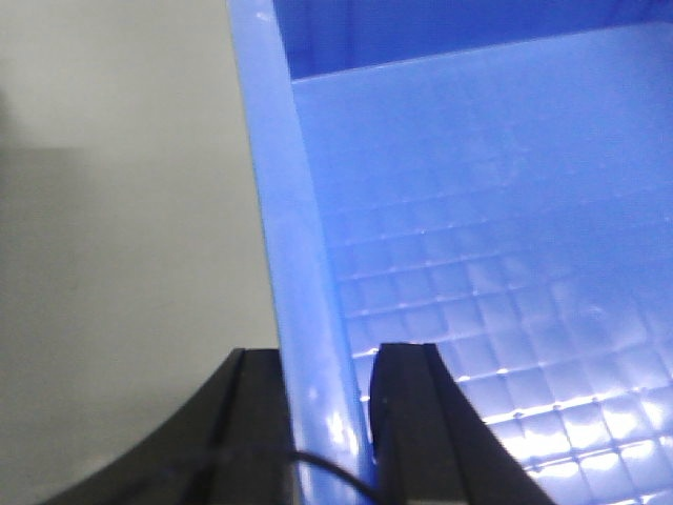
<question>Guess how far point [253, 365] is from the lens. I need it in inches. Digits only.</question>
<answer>4.1</answer>
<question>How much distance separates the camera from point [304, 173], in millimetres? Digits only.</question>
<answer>135</answer>
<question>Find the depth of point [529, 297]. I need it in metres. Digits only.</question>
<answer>0.279</answer>
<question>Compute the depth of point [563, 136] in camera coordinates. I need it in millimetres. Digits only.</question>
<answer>322</answer>
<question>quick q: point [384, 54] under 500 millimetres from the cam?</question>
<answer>Yes.</answer>
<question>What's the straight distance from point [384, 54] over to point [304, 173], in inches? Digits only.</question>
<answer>9.5</answer>
